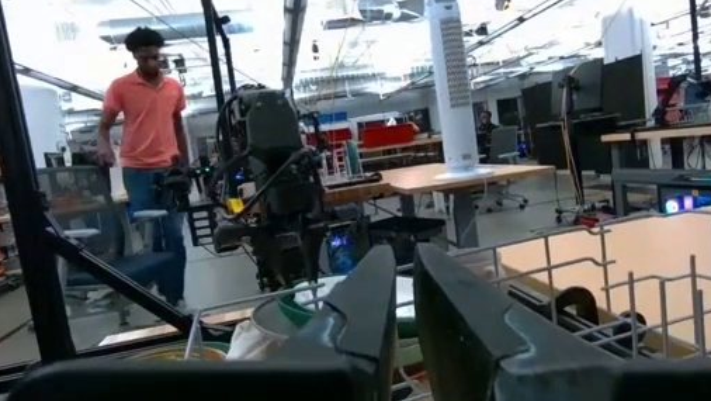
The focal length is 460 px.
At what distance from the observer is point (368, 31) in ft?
19.376

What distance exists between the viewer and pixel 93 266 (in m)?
0.729

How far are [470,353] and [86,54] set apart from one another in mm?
6642

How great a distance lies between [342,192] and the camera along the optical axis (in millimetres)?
2600

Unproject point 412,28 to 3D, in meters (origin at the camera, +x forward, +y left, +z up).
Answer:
(5.894, -0.734, 2.207)

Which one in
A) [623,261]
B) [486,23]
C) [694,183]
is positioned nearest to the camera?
[623,261]

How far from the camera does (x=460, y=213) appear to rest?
9.040ft

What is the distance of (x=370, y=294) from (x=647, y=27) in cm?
631.1

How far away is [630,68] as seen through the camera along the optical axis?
11.976ft

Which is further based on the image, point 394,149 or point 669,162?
point 394,149

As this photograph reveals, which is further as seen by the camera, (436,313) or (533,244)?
(533,244)

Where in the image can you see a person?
(148, 154)

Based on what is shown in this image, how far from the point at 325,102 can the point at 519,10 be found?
9.110 ft

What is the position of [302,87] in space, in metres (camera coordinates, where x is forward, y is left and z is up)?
(5.937, 0.678, 1.451)

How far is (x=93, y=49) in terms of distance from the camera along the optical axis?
5.616 metres

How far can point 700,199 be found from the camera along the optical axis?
117.94 inches

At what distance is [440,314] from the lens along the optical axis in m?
0.084

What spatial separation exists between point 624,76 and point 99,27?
18.144 ft
